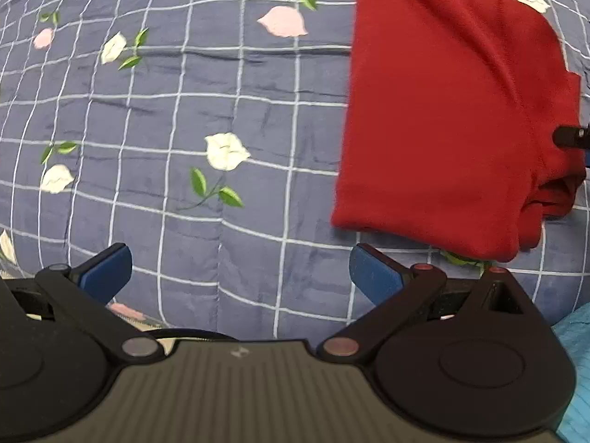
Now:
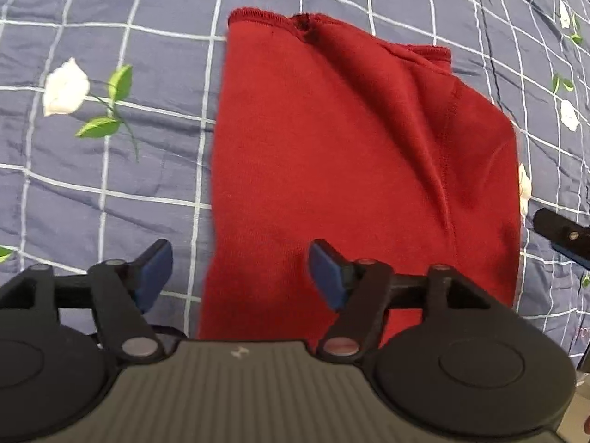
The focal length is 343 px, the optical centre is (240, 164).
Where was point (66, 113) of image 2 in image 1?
[113, 59]
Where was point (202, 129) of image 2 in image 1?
[184, 53]
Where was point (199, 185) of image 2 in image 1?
[181, 83]
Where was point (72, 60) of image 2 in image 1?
[118, 33]
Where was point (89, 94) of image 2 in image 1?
[125, 47]
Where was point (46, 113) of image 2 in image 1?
[103, 62]
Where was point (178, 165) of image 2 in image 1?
[170, 75]
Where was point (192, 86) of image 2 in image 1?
[179, 31]
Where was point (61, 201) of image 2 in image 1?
[107, 107]
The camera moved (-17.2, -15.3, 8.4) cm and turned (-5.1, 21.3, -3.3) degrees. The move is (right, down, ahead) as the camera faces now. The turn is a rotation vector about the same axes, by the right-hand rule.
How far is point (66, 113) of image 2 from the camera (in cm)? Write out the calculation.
Same point in image 1: (113, 59)
Lens distortion: too large to triangulate
Depth ≈ 24.5 cm
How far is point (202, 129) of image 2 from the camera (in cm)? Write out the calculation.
Same point in image 1: (184, 53)
Lens distortion: too large to triangulate
Depth ≈ 25.4 cm
